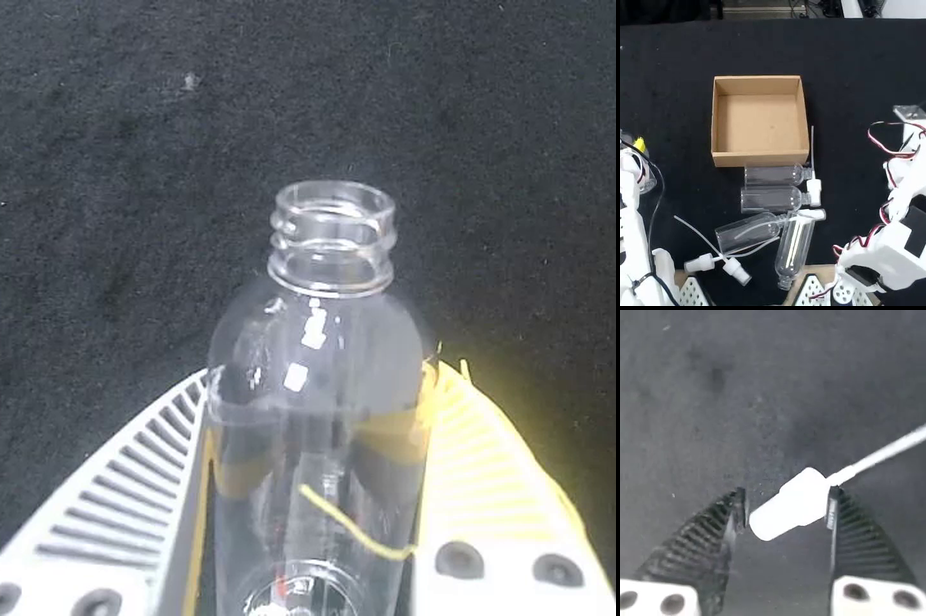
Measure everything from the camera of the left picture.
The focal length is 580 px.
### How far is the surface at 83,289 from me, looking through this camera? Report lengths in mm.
214 mm

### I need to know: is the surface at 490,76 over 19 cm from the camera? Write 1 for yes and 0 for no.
1

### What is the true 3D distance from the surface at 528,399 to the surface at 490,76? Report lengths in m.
0.150 m

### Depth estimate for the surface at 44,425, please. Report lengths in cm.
19.6 cm

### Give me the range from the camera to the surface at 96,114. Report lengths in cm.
24.3 cm

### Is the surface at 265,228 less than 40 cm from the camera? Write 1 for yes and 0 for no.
1

